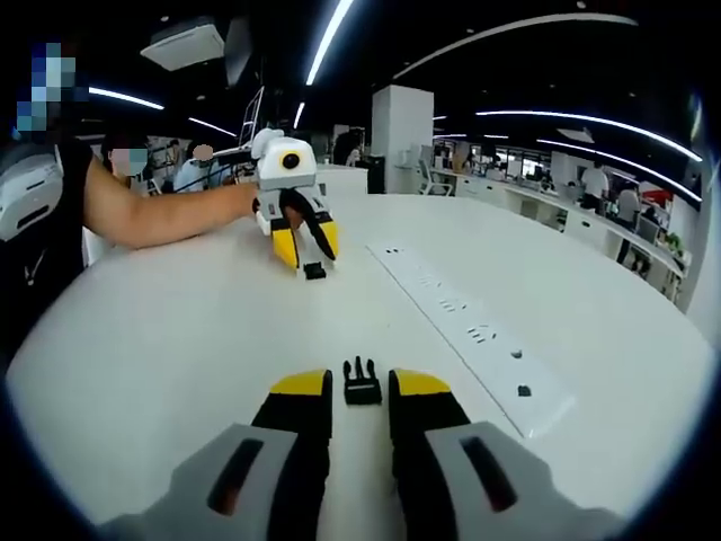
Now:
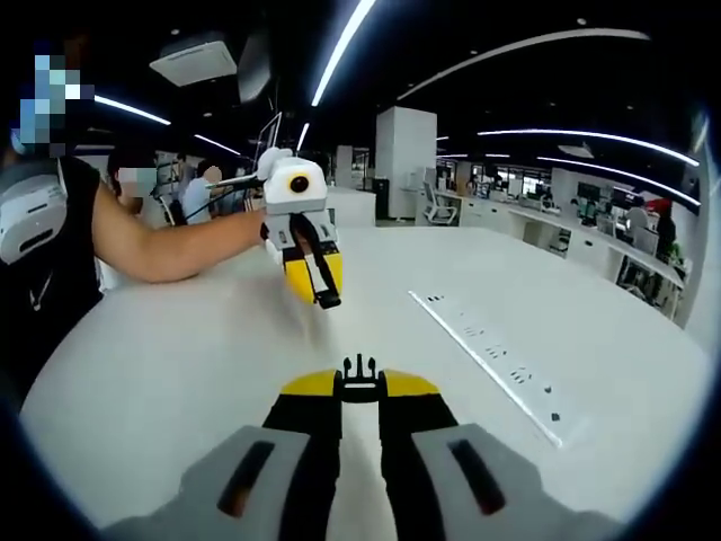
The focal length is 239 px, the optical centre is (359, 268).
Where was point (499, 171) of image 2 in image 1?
[498, 152]
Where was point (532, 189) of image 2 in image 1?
[531, 171]
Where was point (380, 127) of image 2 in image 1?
[376, 106]
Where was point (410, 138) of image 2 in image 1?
[406, 116]
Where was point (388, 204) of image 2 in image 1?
[383, 181]
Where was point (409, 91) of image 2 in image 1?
[405, 70]
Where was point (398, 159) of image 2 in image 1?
[393, 137]
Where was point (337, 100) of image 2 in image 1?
[331, 79]
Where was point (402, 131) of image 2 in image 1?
[398, 109]
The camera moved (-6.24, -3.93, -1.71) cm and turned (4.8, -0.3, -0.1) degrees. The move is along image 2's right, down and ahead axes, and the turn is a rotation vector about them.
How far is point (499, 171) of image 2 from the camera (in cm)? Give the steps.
Same point in image 1: (498, 152)
Lens distortion: too large to triangulate
Depth by eye ~ 467.4 cm
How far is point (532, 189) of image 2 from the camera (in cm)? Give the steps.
Same point in image 1: (531, 171)
Lens distortion: too large to triangulate
Depth by eye ~ 424.1 cm
